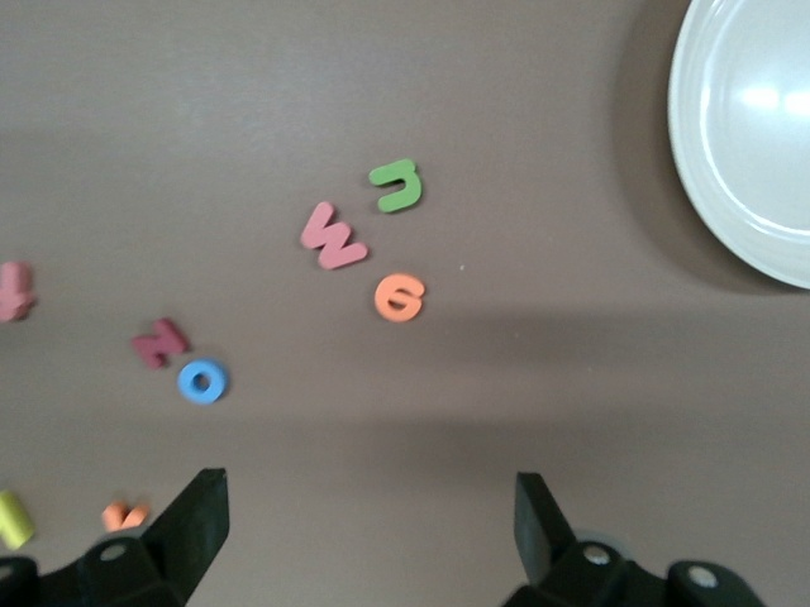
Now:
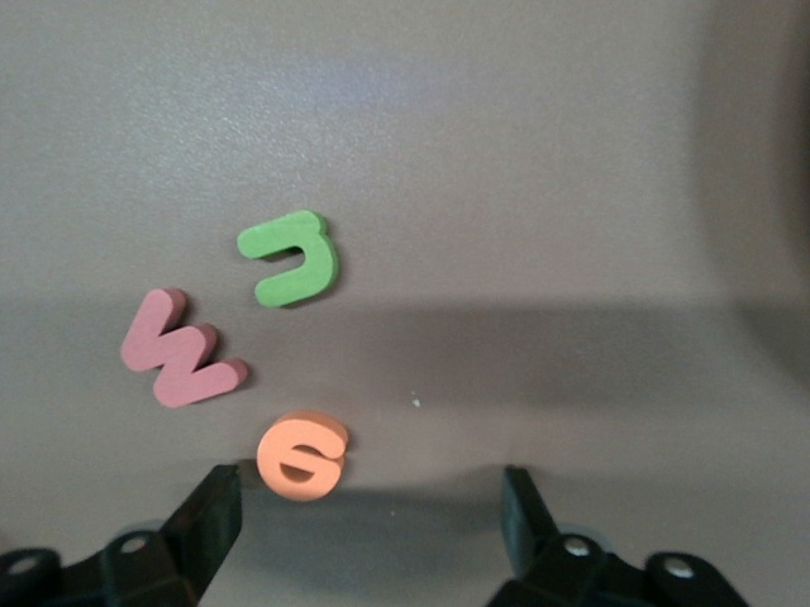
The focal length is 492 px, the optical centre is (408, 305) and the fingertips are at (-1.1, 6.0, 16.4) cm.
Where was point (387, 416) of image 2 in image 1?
[446, 276]
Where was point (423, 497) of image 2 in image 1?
[466, 320]
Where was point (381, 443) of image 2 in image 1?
[442, 291]
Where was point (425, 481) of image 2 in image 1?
[467, 311]
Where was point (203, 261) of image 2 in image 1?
[346, 187]
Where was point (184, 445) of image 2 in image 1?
[334, 291]
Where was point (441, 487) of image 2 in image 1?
[476, 315]
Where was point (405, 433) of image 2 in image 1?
[455, 285]
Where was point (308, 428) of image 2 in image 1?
[404, 279]
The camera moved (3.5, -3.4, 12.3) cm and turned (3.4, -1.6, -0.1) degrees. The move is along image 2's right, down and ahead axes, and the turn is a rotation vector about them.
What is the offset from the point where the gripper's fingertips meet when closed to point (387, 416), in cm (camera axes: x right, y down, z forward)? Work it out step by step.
Same point in image 1: (446, 276)
Lens distortion: small
Without the rotation = (446, 276) rotated by (-3.4, 1.6, 0.1) degrees = (460, 305)
Disparity in y = 305 - 416 = -111 px
Pixels from centre = 305 - 305 = 0 px
Depth = (focal length * move down - pixels from centre * move ahead) / disparity = (492 * (-3.4) - 0 * 12.3) / (-111) = (-1672.8 - 0) / (-111) = -1672.8 / (-111) = 15.1 cm
Right of the camera = (x - centre x) * depth / focal length = (387 - 408) * 15.1 / 492 = -0.6 cm
Down from the camera = (y - centre y) * depth / focal length = (416 - 305) * 15.1 / 492 = 3.4 cm
Offset = (right, down, depth) - fingertips = (-0.6, 3.4, 15.1) - (-1.1, 6.0, 16.4) = (0.5, -2.6, -1.3) cm
Would the fingertips close on that exact spot? no
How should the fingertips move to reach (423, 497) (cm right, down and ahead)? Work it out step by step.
Same point in image 1: (466, 320)
Lens distortion: small
Without the rotation = (466, 320) rotated by (-3.4, 1.6, 0.1) degrees = (480, 350)
Disparity in y = 350 - 497 = -147 px
Pixels from centre = 350 - 305 = 45 px
Depth = (focal length * move down - pixels from centre * move ahead) / disparity = (492 * (-3.4) - 45 * 12.3) / (-147) = (-1672.8 - 553.5) / (-147) = -2226.3 / (-147) = 15.1 cm
Right of the camera = (x - centre x) * depth / focal length = (423 - 408) * 15.1 / 492 = 0.5 cm
Down from the camera = (y - centre y) * depth / focal length = (497 - 305) * 15.1 / 492 = 5.9 cm
Offset = (right, down, depth) - fingertips = (0.5, 5.9, 15.1) - (-1.1, 6.0, 16.4) = (1.6, -0.1, -1.3) cm
Would the fingertips close on that exact spot? yes
